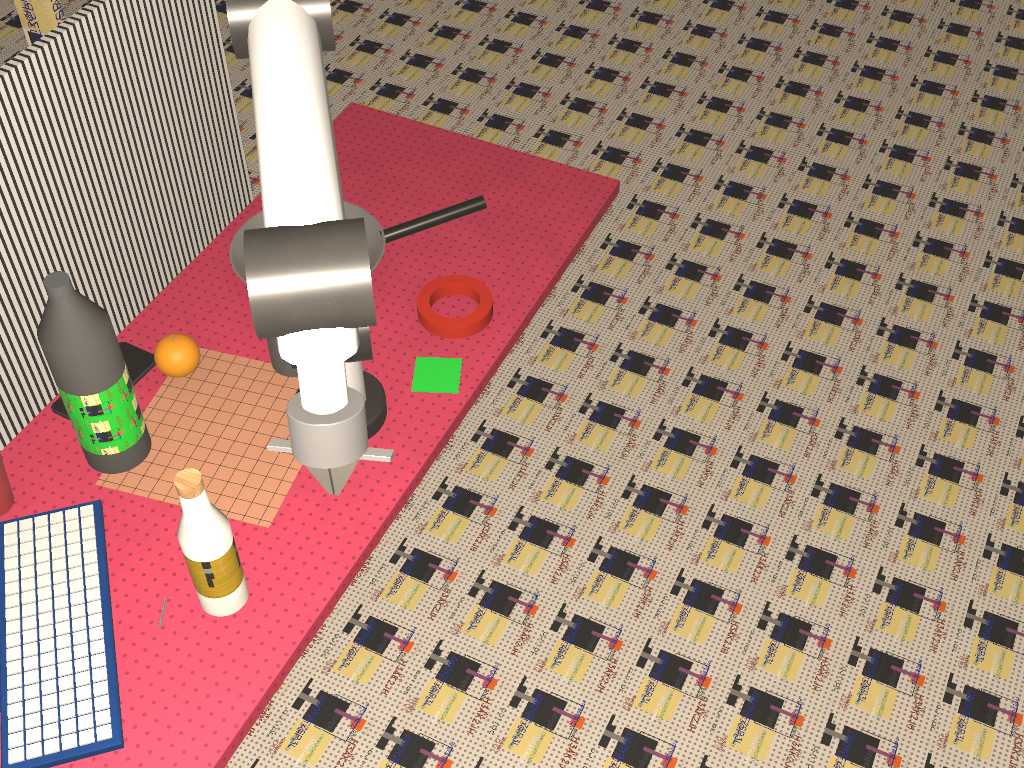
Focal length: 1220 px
(1) How far does the tile @ (x=437, y=375) lie from the point of view of this shot?
Solution: The camera is 1.76 m from the tile @ (x=437, y=375).
(2) I want to know how far the bottle @ (x=92, y=378) is from the camera.
Solution: Roughly 1.51 m from the viewpoint.
(3) What is the direct line distance between the keyboard @ (x=57, y=640) and the bottle @ (x=92, y=378)?
Solution: Just about 0.32 m.
